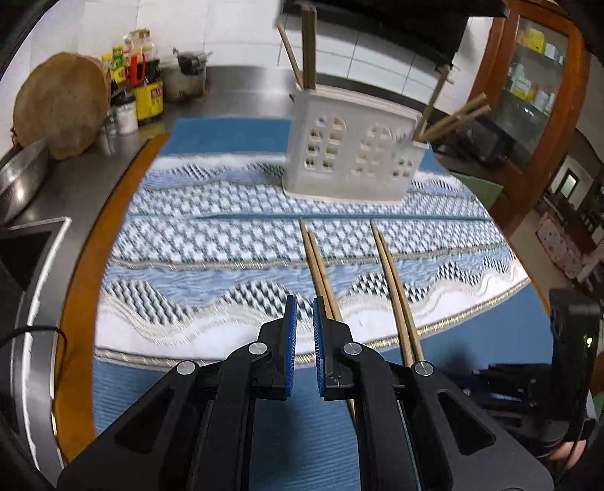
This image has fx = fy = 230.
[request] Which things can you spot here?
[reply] Gripper, chopsticks, white basket, patterned cloth, metal bowl, sink, bottles, round wooden board, glass-door cabinet
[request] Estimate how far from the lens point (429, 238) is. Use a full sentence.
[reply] From where the picture was taken, point (429, 238) is about 12.2 in away.
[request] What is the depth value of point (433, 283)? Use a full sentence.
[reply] Seen from the camera, point (433, 283) lies at a depth of 10.0 in.
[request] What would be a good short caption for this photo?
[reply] Robot gripper above chopsticks in a kitchen
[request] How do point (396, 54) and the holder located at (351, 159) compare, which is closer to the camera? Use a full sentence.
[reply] Weighing point (396, 54) against the holder located at (351, 159) for camera distance, the nearer is the holder located at (351, 159).
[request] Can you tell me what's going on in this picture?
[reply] A black two-fingered gripper reaches over chopsticks lying on a blue and white patterned cloth, with a white basket holding more sticks behind them on a kitchen counter.
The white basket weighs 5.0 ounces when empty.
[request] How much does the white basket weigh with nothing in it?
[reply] The white basket weighs 5.0 ounces when empty.
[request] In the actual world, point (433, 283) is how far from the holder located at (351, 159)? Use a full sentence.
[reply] A string stretched from point (433, 283) to the holder located at (351, 159) would measure 7.3 in.
